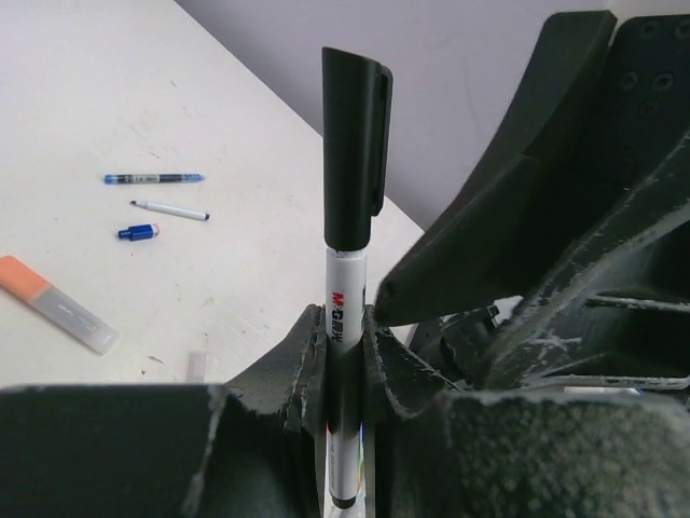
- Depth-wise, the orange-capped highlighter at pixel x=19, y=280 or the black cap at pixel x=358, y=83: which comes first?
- the black cap
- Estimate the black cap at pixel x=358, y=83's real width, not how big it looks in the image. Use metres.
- about 0.013 m
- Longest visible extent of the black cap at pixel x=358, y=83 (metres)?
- about 0.041 m
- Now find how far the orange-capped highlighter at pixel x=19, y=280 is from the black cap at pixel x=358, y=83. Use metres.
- about 0.403 m
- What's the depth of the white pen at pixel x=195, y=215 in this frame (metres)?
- about 0.510 m
